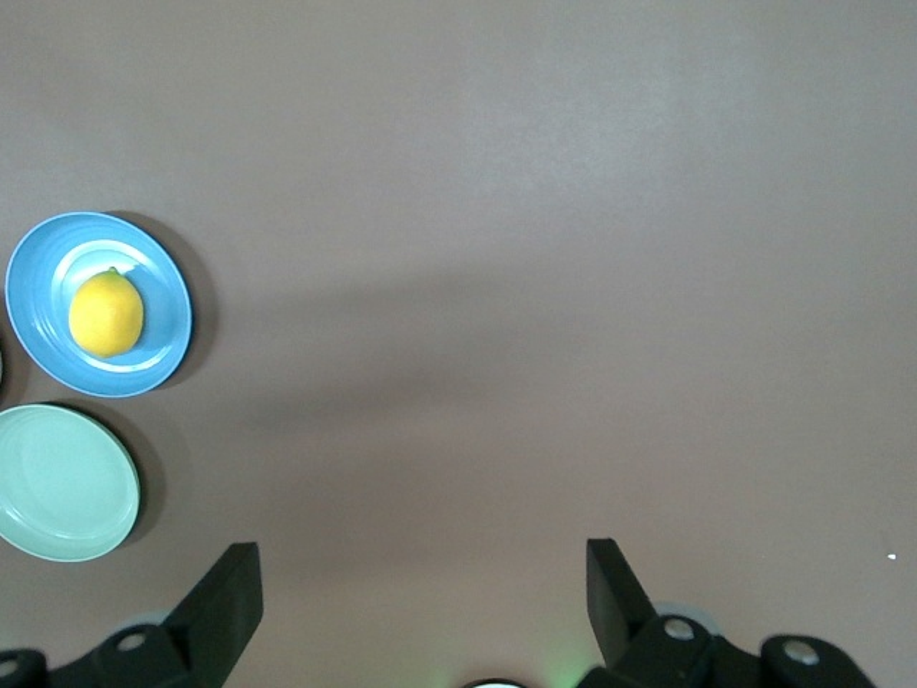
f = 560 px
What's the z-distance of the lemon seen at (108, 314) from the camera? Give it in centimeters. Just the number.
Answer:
54.3
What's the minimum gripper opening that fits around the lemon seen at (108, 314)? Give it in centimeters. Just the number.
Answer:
8.0
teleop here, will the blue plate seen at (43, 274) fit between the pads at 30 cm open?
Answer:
Yes
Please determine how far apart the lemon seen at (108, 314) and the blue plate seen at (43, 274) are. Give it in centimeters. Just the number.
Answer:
11.4
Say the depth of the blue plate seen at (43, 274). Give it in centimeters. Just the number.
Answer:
58.4
